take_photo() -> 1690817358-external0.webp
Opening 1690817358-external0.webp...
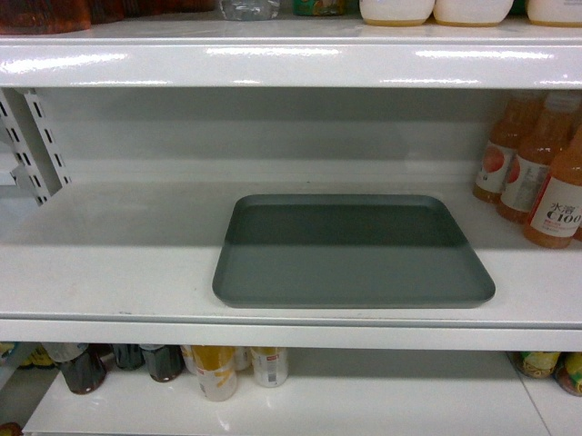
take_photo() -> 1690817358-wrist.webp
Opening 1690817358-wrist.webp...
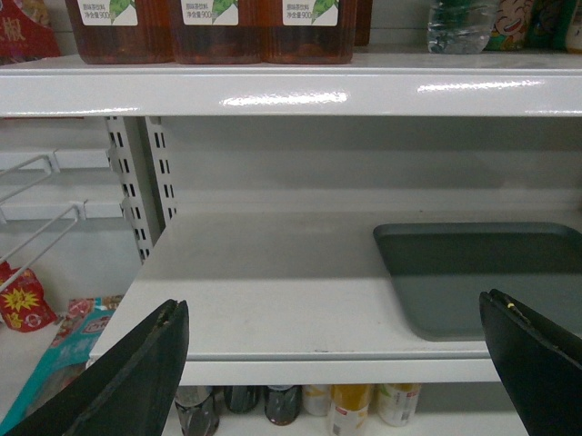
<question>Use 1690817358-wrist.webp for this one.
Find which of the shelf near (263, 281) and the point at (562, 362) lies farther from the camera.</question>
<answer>The shelf near (263, 281)</answer>
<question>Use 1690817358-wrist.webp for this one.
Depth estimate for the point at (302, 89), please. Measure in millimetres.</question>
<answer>Approximately 253 millimetres</answer>
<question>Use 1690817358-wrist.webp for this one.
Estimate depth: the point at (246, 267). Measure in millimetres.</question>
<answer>Approximately 543 millimetres</answer>
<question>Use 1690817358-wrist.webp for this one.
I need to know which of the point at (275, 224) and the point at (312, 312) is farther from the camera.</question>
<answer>The point at (275, 224)</answer>
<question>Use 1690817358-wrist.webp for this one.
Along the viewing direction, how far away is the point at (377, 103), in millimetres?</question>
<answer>Approximately 256 millimetres</answer>
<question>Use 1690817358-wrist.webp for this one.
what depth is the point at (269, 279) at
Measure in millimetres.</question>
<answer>Approximately 515 millimetres</answer>
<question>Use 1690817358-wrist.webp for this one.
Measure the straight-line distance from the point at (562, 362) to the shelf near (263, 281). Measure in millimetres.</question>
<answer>Approximately 453 millimetres</answer>
